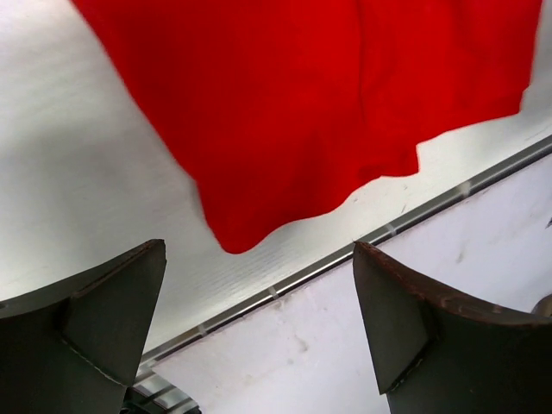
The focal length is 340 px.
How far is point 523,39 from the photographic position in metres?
0.180

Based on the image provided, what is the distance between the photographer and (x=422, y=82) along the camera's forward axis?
173 mm

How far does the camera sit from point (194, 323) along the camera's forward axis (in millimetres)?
217

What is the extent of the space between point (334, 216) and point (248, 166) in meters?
0.075

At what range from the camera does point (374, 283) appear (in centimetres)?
11.8

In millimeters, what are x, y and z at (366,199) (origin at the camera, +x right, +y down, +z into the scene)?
(61, -7, 213)

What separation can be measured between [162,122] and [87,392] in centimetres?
9.5

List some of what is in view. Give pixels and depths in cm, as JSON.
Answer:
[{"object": "thin silver rail", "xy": [281, 289], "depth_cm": 23.0}]

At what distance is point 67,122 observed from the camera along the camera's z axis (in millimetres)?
123

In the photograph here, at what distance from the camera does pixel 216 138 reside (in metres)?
0.146

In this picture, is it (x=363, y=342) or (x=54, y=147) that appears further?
(x=363, y=342)

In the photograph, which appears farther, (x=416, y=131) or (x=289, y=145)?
(x=416, y=131)

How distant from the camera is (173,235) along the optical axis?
0.562ft

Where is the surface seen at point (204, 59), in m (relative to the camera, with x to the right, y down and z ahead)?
(-0.024, -0.057, 0.127)

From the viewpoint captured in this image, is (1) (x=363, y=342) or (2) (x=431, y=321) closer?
(2) (x=431, y=321)

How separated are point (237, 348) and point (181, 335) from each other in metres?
0.048

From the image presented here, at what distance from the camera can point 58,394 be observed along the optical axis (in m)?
0.079
